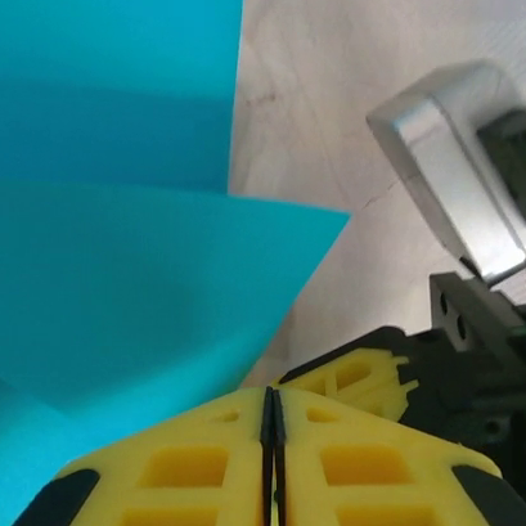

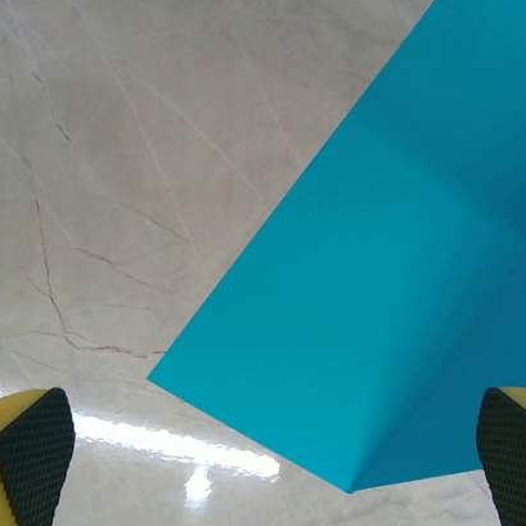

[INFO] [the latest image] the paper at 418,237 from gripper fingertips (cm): 11.3
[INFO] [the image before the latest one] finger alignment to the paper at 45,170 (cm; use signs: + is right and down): -4.1, -4.1
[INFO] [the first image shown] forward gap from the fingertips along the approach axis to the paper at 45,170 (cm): 1.7
